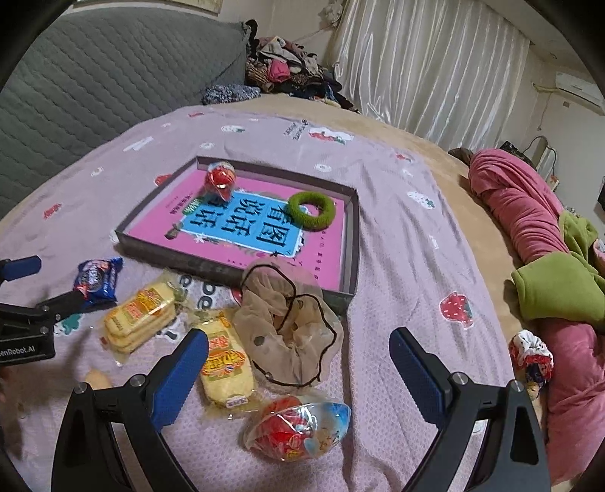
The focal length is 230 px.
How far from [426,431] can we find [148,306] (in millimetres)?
287

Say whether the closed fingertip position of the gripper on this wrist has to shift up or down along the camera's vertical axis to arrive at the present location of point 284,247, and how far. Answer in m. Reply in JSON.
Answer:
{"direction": "up", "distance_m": 0.059}

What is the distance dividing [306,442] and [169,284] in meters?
0.19

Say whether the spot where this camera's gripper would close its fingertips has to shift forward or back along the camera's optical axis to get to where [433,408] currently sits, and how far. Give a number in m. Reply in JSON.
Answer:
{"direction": "back", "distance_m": 0.067}

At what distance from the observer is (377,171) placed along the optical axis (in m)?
0.51

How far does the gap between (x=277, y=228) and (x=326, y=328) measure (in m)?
0.17

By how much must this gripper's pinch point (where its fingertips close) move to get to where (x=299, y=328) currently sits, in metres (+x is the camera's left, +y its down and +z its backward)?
(0.002, 0.017, -0.063)

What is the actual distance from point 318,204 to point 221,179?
15.9 cm

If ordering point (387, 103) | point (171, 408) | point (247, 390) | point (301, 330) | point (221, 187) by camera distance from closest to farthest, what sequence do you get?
point (171, 408), point (247, 390), point (301, 330), point (221, 187), point (387, 103)

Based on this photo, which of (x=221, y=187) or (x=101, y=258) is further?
(x=221, y=187)

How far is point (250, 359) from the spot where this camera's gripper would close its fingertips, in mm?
65

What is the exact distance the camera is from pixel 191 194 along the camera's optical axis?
0.34 metres

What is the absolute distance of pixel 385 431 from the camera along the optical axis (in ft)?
0.51

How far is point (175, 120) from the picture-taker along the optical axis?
0.57 meters

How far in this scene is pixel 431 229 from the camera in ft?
1.30

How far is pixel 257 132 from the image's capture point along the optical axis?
553 millimetres

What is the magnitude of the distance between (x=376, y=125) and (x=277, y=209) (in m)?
1.12

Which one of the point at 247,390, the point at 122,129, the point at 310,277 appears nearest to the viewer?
the point at 247,390

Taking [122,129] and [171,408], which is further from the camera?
[122,129]

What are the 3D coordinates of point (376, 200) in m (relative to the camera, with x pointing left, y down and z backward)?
(-0.145, -0.122, -0.414)

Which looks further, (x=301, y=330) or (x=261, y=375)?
(x=301, y=330)

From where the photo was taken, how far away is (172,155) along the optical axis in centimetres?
41.7

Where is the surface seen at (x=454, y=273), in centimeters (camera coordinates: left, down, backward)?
(-25.6, 1.4, -32.4)

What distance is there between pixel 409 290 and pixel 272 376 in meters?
0.21

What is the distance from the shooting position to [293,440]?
0.11 meters

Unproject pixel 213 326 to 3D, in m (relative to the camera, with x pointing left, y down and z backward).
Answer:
(0.072, 0.052, -0.180)

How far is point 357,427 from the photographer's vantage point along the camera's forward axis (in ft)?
0.51
